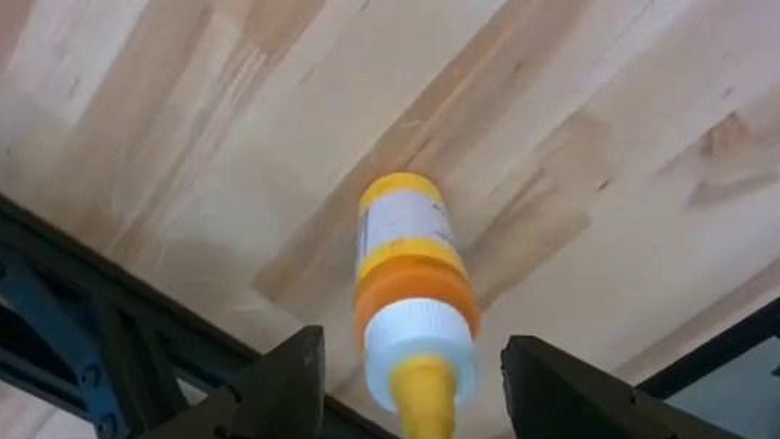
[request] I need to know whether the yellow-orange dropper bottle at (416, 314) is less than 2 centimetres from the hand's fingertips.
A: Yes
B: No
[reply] A
